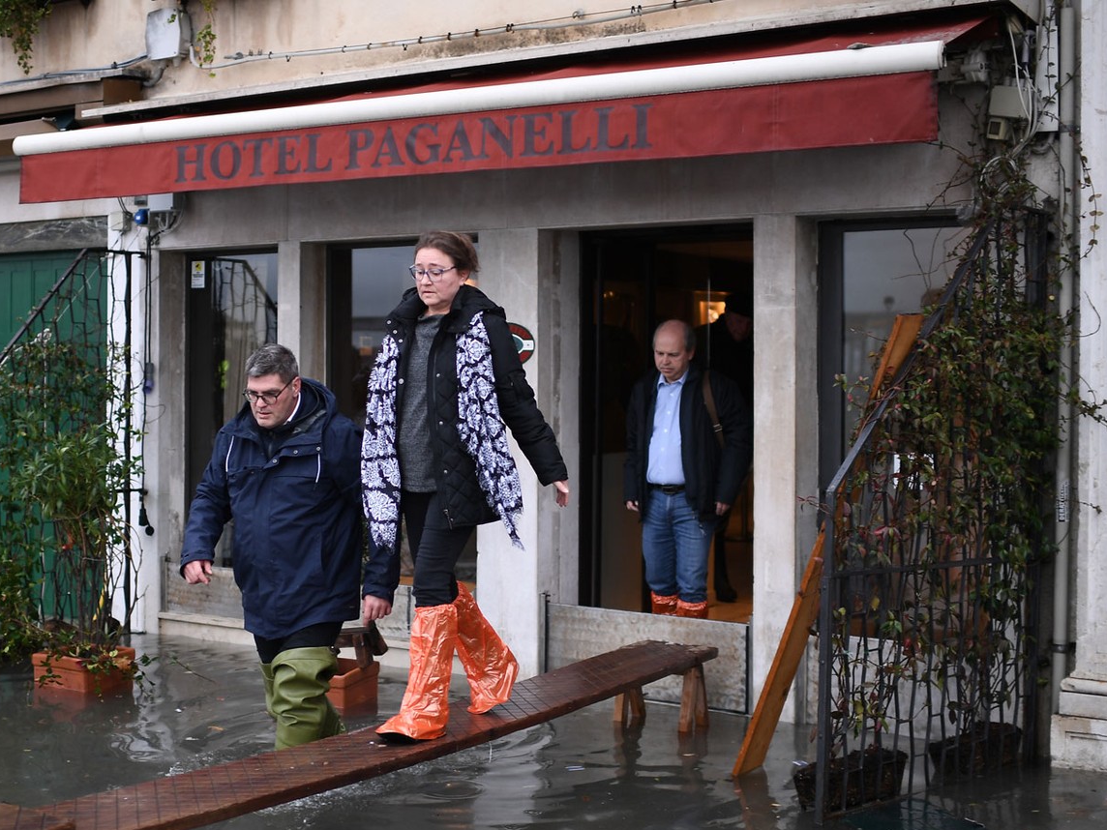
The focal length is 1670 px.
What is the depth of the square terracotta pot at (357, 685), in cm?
828.9
